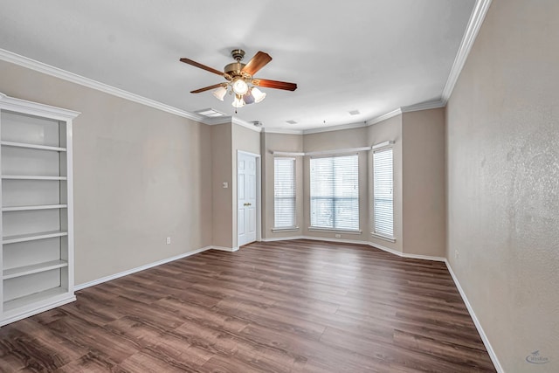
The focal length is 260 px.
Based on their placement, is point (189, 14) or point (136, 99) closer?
point (189, 14)

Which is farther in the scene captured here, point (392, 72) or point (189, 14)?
point (392, 72)

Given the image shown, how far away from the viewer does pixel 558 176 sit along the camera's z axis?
115 centimetres

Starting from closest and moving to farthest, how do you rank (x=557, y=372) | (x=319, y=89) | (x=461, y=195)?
(x=557, y=372) → (x=461, y=195) → (x=319, y=89)

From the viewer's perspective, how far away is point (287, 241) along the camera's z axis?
6422 mm

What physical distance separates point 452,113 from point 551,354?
11.4ft

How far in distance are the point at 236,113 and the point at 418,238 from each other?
14.0 feet

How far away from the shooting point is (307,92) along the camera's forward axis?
403 cm

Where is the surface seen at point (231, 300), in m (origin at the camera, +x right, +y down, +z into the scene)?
(-0.59, 1.40, 3.17)

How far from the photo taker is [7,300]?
2848 mm

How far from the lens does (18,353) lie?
7.16 feet

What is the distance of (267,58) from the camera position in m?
2.42

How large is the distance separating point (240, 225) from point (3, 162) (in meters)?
3.94

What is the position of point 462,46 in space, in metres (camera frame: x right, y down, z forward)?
(1.93, -1.47, 2.70)

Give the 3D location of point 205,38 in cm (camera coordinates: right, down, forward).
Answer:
(-74, -149, 258)

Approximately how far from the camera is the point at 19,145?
274 cm

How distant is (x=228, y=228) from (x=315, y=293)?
2.75m

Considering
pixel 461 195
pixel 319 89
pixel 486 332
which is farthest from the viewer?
pixel 319 89

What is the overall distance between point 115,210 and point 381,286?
13.3ft

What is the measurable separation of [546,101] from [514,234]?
2.69 feet

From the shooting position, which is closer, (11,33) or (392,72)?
(11,33)

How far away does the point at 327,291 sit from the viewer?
3.41m

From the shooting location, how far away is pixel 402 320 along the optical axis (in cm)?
264
